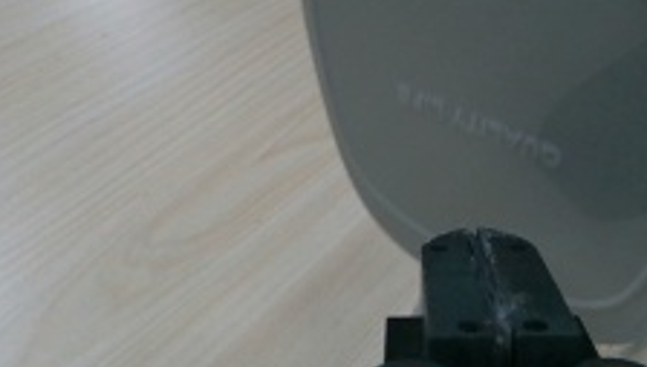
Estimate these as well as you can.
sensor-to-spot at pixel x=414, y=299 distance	25.2 cm
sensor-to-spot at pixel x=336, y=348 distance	23.9 cm
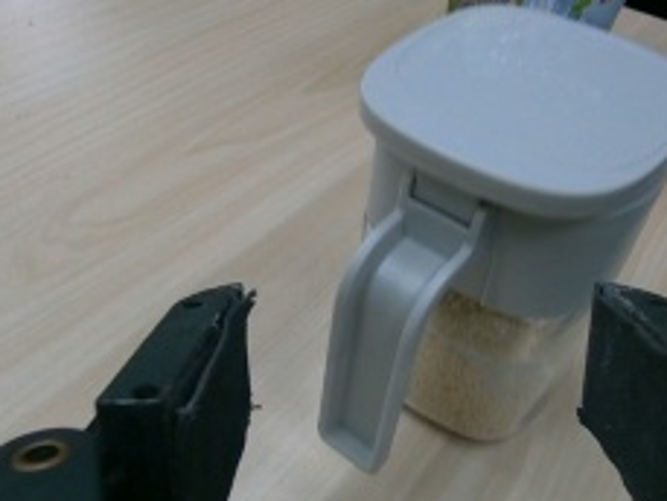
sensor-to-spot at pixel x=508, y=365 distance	18.3 cm
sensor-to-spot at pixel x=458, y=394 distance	19.8 cm
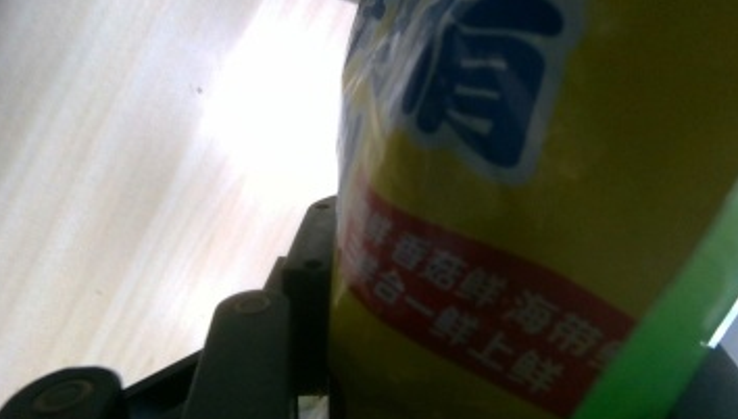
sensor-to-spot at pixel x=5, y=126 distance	15.8 cm
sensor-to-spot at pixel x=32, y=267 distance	19.5 cm
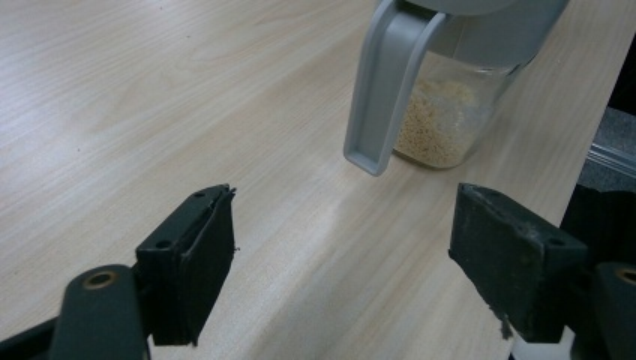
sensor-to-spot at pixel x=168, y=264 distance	6.4 cm
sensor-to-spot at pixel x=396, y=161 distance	19.3 cm
